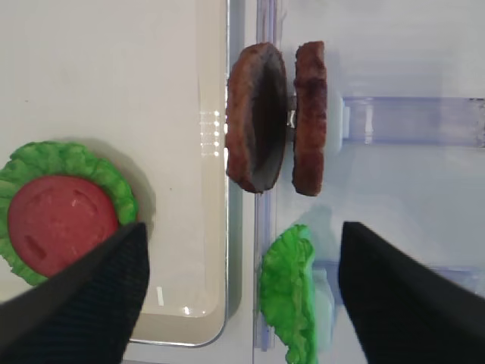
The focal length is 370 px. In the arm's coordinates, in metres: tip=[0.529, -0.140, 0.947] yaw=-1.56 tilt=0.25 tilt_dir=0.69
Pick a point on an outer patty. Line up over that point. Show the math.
Outer patty: pixel (256, 110)
Where the gripper would land: (270, 179)
Error right in the image ~ -0.007 m
Error up in the image ~ 0.043 m
Image right, in the arm's axes = (cos(yaw), sin(yaw)) = (cos(-1.56), sin(-1.56)) = (0.011, -1.000)
Image up, in the arm's axes = (-sin(yaw), cos(yaw)) = (1.000, 0.011)
Move = error right * image right + error up * image up = -0.007 * (0.011, -1.000) + 0.043 * (1.000, 0.011) = (0.043, 0.007) m
New position = tip + move = (0.529, -0.140) + (0.043, 0.007) = (0.572, -0.133) m
Length of the move = sqrt(0.043**2 + 0.007**2) = 0.044 m
Lined up already (within 0.02 m)? 0.044 >= 0.02, so no
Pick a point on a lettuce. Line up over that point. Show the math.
Lettuce: pixel (286, 287)
Where the gripper would land: (270, 179)
Error right in the image ~ 0.012 m
Error up in the image ~ -0.092 m
Image right, in the arm's axes = (cos(yaw), sin(yaw)) = (cos(-1.56), sin(-1.56)) = (0.011, -1.000)
Image up, in the arm's axes = (-sin(yaw), cos(yaw)) = (1.000, 0.011)
Move = error right * image right + error up * image up = 0.012 * (0.011, -1.000) + (-0.092) * (1.000, 0.011) = (-0.092, -0.013) m
New position = tip + move = (0.529, -0.140) + (-0.092, -0.013) = (0.437, -0.153) m
Length of the move = sqrt((-0.092)**2 + (-0.013)**2) = 0.093 m
Lined up already (within 0.02 m)? 0.093 >= 0.02, so no
